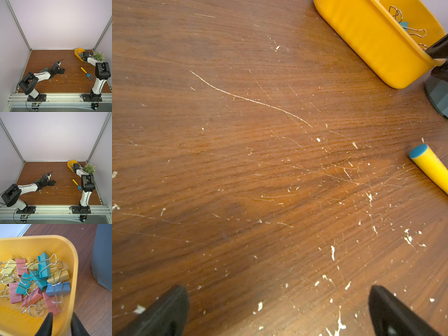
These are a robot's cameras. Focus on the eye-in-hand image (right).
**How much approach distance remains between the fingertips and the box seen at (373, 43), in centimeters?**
The box seen at (373, 43) lies ahead of the gripper tips, along the gripper axis, by 30.7 cm.

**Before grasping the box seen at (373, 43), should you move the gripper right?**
Yep.

